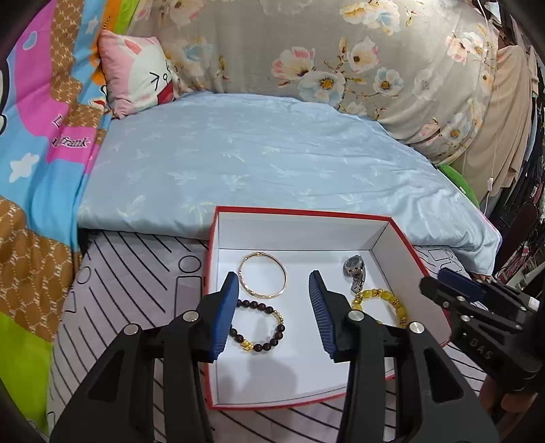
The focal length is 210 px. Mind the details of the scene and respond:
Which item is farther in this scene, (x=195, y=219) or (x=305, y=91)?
(x=305, y=91)

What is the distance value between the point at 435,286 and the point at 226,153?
14.56 inches

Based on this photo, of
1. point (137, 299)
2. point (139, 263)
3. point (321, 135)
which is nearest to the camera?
point (137, 299)

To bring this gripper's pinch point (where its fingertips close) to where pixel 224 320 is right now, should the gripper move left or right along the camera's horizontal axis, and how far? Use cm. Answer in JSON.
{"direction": "left", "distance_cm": 2.1}

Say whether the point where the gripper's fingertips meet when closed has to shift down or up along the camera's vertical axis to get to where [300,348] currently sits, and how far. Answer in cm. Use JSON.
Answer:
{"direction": "down", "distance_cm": 8.7}

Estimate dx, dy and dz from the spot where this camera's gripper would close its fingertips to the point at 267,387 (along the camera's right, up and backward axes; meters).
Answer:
(-0.004, -0.108, -0.008)

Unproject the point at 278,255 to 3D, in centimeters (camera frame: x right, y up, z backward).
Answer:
(0.7, -4.2, -25.8)

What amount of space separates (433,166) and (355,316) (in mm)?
1170

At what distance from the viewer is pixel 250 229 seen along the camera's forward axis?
0.236 meters

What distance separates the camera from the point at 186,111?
0.568 meters

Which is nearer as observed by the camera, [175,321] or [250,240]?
[175,321]

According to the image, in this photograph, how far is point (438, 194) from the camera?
0.493 metres

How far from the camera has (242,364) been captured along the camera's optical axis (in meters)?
0.152

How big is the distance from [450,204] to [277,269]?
60.4cm

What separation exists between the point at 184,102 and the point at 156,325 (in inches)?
31.19

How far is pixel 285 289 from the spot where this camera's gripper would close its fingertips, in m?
0.102

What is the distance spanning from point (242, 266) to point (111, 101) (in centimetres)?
69.0

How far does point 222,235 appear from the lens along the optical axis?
23.5 centimetres

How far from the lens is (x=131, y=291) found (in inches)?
6.98

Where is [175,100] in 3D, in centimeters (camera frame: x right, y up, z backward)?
(-41.3, 51.3, -71.2)

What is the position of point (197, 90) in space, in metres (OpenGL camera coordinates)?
(-0.342, 0.595, -0.775)

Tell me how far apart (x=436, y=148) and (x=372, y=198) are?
3.238 ft

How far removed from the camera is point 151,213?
0.726ft

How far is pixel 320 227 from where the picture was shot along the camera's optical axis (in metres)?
0.248

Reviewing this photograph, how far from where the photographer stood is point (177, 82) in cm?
71.3

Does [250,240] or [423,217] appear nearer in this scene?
[250,240]

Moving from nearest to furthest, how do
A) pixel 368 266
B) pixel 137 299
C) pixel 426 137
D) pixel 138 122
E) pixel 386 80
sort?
pixel 137 299
pixel 368 266
pixel 138 122
pixel 386 80
pixel 426 137
